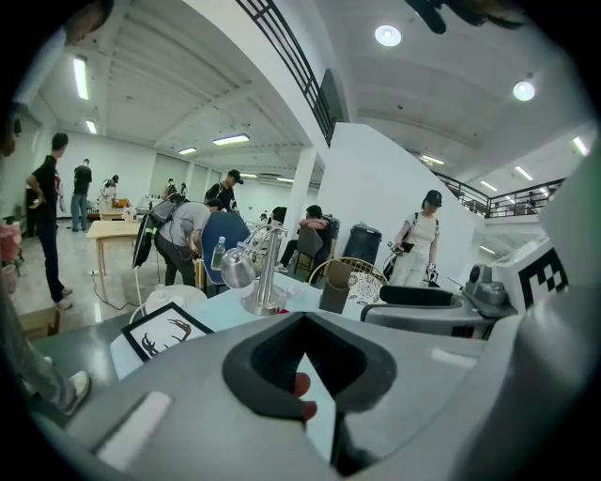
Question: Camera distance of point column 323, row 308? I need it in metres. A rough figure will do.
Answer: 0.4 metres.

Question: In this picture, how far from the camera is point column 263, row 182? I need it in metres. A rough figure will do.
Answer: 5.1 metres.

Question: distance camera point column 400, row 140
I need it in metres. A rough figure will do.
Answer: 4.6 metres.

